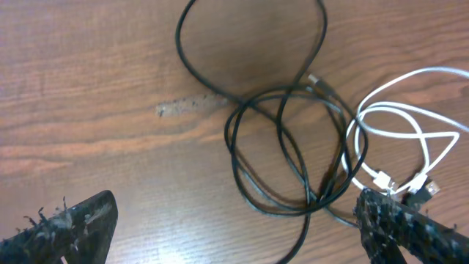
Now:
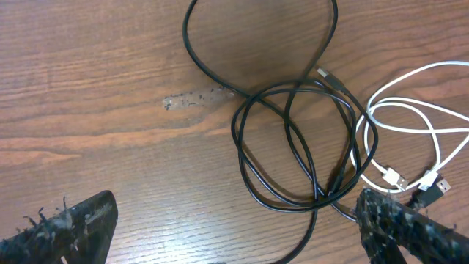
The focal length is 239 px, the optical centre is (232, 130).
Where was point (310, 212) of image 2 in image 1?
[303, 216]
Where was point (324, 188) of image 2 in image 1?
[316, 192]
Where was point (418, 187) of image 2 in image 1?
[408, 190]
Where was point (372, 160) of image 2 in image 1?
[363, 164]
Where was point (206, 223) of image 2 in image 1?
[200, 229]
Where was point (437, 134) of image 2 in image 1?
[425, 138]
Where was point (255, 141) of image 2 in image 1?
[248, 146]
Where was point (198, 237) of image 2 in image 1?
[193, 243]
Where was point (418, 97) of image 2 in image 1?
[406, 102]
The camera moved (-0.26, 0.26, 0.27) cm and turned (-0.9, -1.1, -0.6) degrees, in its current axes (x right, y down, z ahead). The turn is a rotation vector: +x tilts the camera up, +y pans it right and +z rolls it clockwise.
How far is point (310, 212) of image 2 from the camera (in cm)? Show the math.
Same point in image 1: (303, 216)
Lens distortion: small
Corrected for the turn = (303, 216) rotated by (0.9, 1.1, 0.6) degrees = (307, 213)
Disparity in x = 307 - 310 = -3 px, too small to triangulate
Depth ≈ 25.5 cm
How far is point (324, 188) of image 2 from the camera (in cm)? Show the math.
Same point in image 1: (316, 192)
Lens distortion: small
Corrected for the turn = (316, 192) rotated by (0.9, 1.1, 0.6) degrees = (320, 189)
Disparity in x = 320 - 324 = -4 px, too small to triangulate
Depth ≈ 25.9 cm
